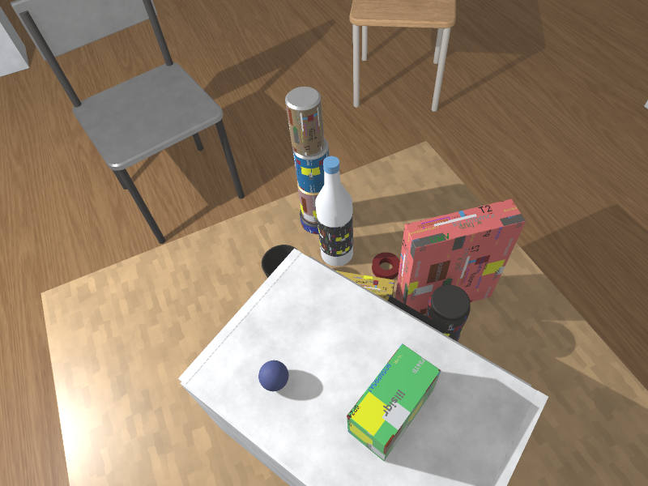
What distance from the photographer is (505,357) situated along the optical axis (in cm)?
97.3

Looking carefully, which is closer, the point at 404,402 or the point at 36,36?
the point at 404,402

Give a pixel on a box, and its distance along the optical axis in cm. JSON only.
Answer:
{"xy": [392, 401], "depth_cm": 60.0}

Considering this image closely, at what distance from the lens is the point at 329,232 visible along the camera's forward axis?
1016 millimetres

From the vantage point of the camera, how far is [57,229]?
6.769ft

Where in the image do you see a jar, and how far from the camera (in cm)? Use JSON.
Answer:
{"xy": [449, 309], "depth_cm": 87.2}

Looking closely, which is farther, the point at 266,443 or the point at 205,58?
the point at 205,58

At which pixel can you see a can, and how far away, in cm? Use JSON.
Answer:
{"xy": [305, 120], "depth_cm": 89.3}

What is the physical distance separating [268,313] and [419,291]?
1.071 feet

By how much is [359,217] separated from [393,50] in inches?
70.16

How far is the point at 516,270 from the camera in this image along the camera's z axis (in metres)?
1.087

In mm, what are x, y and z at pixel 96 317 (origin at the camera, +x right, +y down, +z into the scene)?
(-505, 167, 1079)

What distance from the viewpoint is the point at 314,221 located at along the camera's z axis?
1.141 metres

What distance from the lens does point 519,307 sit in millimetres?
1034

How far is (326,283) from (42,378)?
1.383 meters

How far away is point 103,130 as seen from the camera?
1.716m

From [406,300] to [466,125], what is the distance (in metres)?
1.562

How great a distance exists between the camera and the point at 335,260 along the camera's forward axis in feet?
3.609

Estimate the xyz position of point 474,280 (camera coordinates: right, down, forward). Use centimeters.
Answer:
(29.9, 7.5, 96.7)

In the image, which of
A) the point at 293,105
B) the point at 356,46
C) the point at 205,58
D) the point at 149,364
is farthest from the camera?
the point at 205,58
